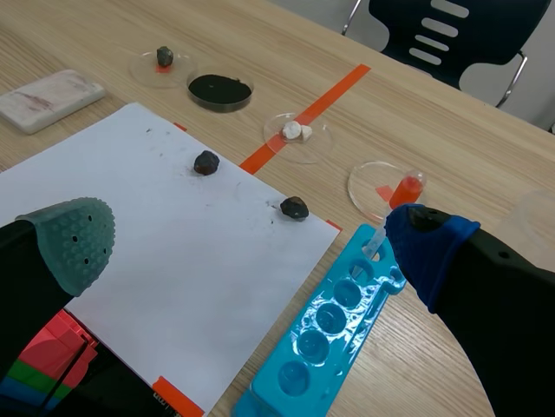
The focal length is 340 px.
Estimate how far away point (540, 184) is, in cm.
46.2
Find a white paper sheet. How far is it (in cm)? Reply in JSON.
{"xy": [209, 262], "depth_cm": 31.5}
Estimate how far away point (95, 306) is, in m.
0.275
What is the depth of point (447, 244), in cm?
8.8
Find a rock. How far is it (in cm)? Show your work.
Pixel: (206, 162)
Edge pixels: (196, 158), (217, 168)
Apparent span = √((217 − 196)² + (168 − 158)²) = 23 px
Real span ≈ 2.5 cm
Distance = focal length × real span / apparent span = 340 × 2.5 / 23 = 37.0 cm
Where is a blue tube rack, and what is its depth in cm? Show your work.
Pixel: (297, 382)
Edge pixels: (295, 317), (354, 358)
Apparent span = √((354 − 295)² + (358 − 317)²) = 72 px
Real span ≈ 5.6 cm
Distance = focal length × real span / apparent span = 340 × 5.6 / 72 = 26.4 cm
